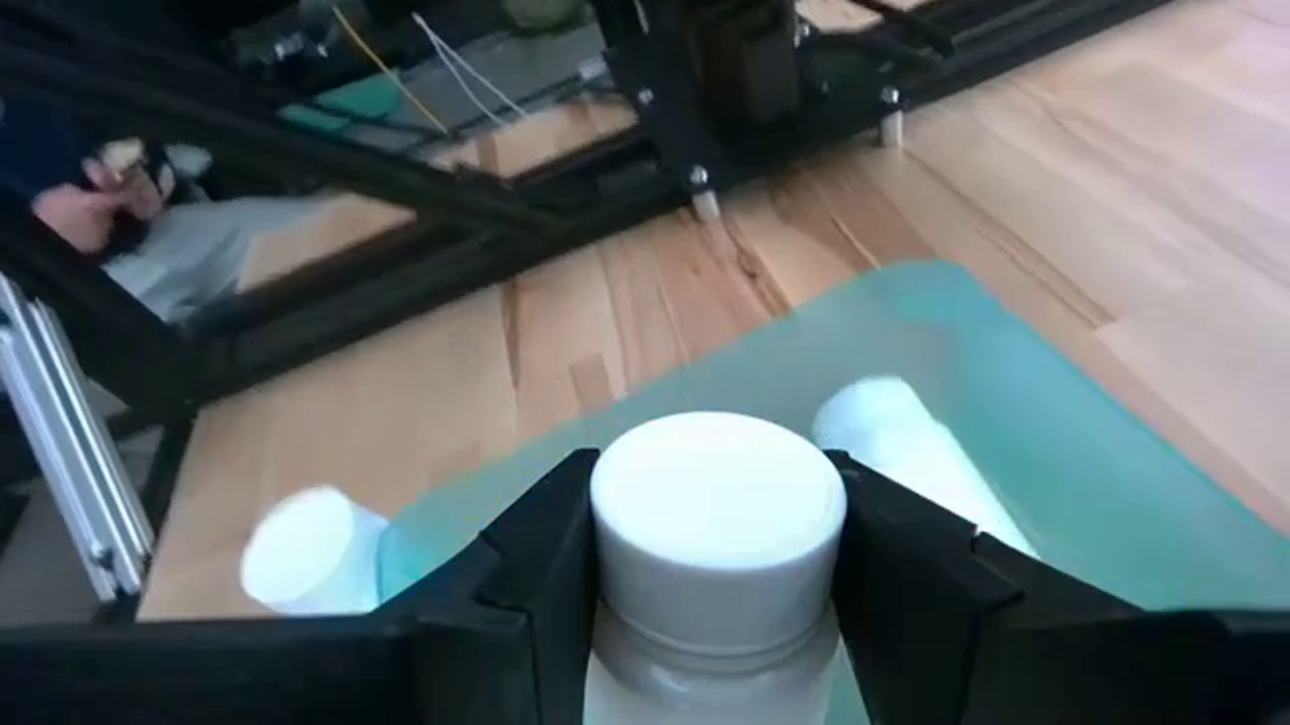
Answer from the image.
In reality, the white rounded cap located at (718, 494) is 3.0 cm wide.
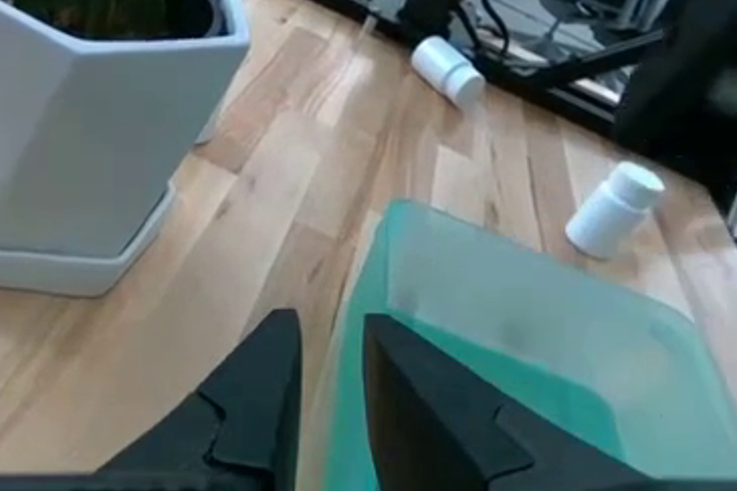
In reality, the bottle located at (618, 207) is 3.8 cm wide.
